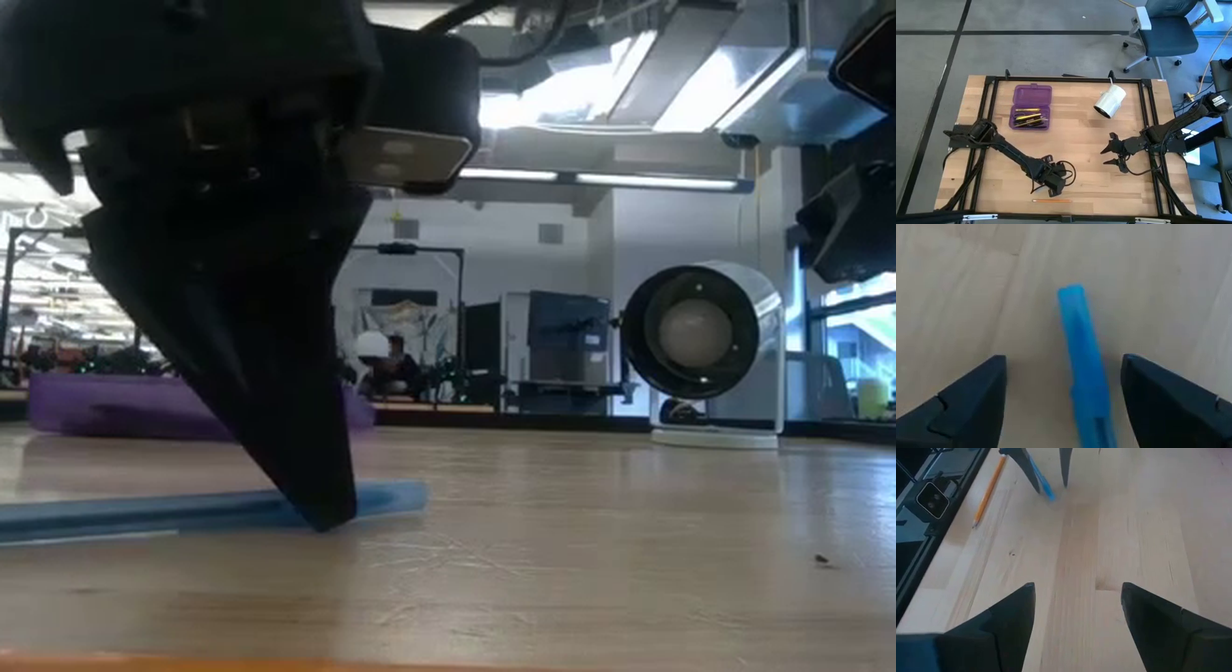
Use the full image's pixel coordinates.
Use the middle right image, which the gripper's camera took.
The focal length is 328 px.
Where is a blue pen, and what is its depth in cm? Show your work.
Position in the image: (1083, 364)
Endpoints: (1072, 392), (1108, 385)
Span in the image = √((1108 - 1072)² + (392 - 385)²) = 37 px
Physical span ≈ 1.2 cm
Distance = focal length · physical span / span in the image = 328 · 1.2 / 37 = 10.6 cm
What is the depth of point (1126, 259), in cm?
11.6
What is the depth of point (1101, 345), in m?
0.11
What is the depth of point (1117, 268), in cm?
11.5
